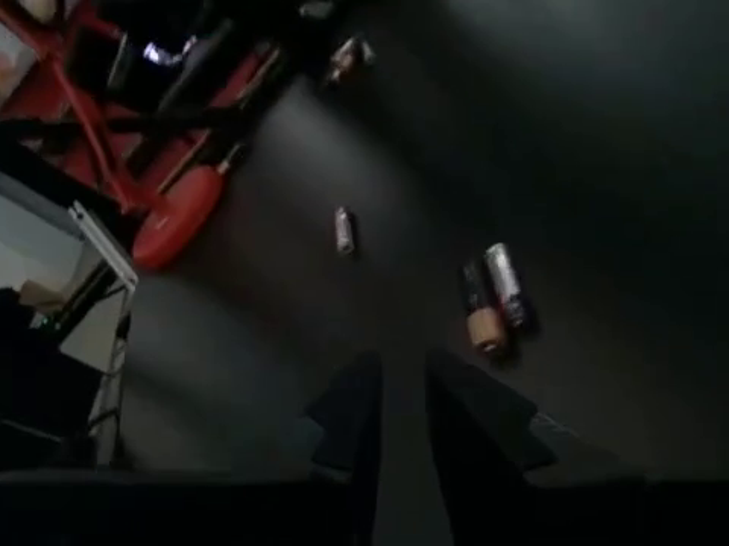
Input: ok so the spot at pixel 236,360 and the spot at pixel 404,75, which one is further away from the camera in this shot
Output: spot at pixel 404,75
Input: The spot at pixel 151,361 and the spot at pixel 321,337: which one is nearer to the camera?
Output: spot at pixel 321,337
Input: Let me know whether the spot at pixel 120,420 is farther from the camera than 30 in.
Output: no
Input: Work out how far the spot at pixel 37,41 is from the camera's viewpoint. In inches, please. Digits only.
Output: 22.7
